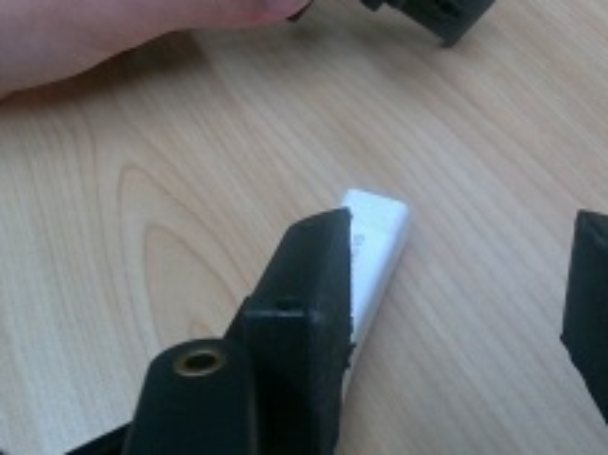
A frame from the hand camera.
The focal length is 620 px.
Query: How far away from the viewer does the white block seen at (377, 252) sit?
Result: ~16.7 centimetres
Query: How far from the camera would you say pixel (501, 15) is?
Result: ~25.3 centimetres
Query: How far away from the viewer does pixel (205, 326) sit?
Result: ~18.2 centimetres
